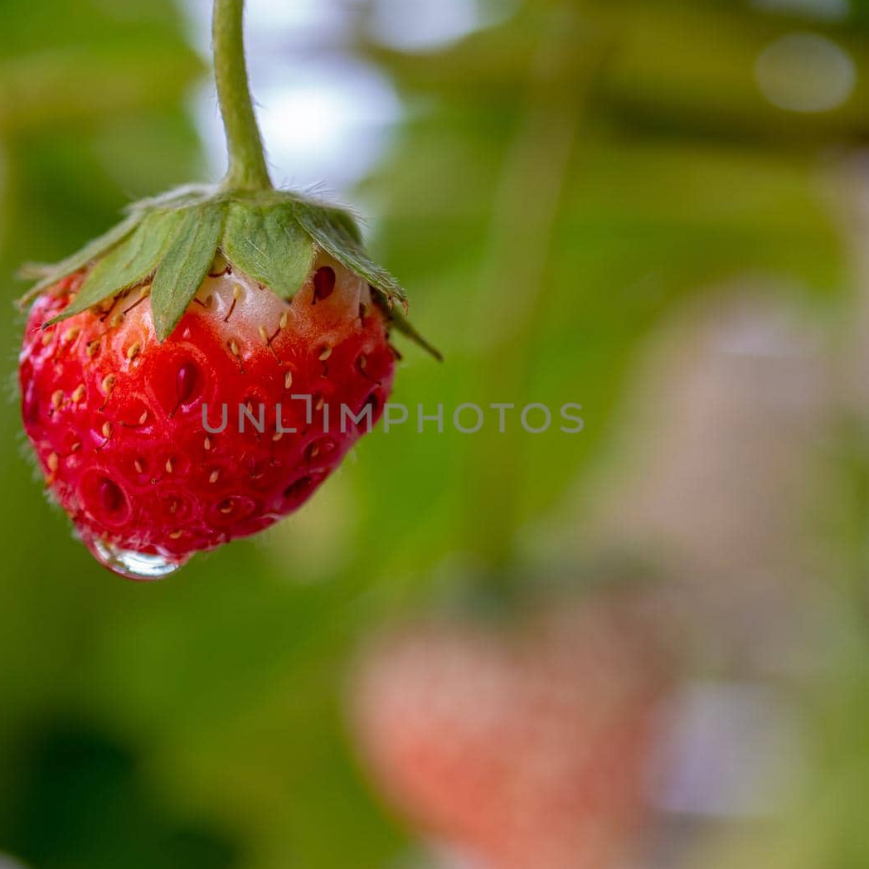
Q: Depth-wise, the blurred stem in background at pixel x=522, y=284 or the strawberry calyx: which comes first?
(A) the blurred stem in background (B) the strawberry calyx
A: (B) the strawberry calyx
Q: Depth-wise, the strawberry at pixel x=203, y=373 or the blurred strawberry at pixel x=520, y=738: which comes first?
(A) the strawberry (B) the blurred strawberry
A: (A) the strawberry
Q: Find the distance between the blurred strawberry at pixel x=520, y=738 and the green sepal at pixel x=186, y=264.
(A) 11.3 cm (B) 16.8 cm
A: (A) 11.3 cm
Q: Find the true width of the strawberry at pixel x=203, y=373.
(A) 2.7 cm (B) 3.8 cm
A: (A) 2.7 cm
